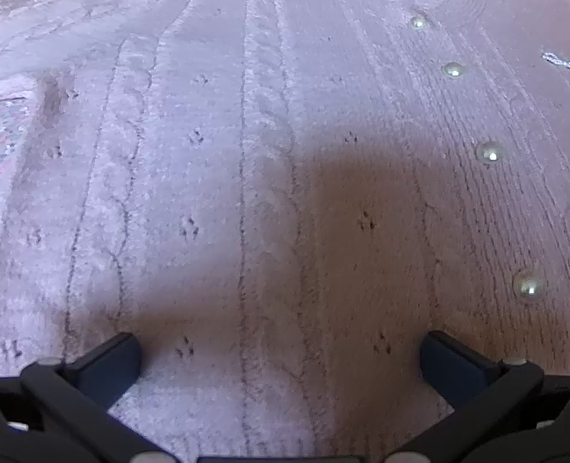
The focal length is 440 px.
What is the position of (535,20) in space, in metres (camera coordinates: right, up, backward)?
(0.220, 0.185, -0.303)

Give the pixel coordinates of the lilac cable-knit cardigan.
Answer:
(263, 136)

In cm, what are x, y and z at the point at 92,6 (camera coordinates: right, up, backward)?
(-16.4, 19.3, -31.2)

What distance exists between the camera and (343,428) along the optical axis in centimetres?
12.9

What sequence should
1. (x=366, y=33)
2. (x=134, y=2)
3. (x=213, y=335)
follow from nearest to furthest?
(x=213, y=335) → (x=366, y=33) → (x=134, y=2)

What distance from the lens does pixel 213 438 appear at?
12.7 centimetres

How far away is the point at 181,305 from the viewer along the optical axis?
0.509ft

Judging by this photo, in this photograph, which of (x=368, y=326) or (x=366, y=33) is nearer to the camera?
(x=368, y=326)

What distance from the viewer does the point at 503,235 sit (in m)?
0.172

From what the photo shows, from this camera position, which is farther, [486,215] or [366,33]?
[366,33]

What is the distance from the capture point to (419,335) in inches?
5.80

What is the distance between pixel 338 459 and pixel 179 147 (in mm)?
171

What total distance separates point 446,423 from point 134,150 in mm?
184

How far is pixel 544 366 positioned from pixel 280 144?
15.0 cm

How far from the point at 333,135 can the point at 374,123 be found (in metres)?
0.024

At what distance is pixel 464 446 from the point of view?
0.062 m

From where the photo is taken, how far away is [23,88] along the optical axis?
0.797 feet

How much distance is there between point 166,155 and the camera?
0.199 meters
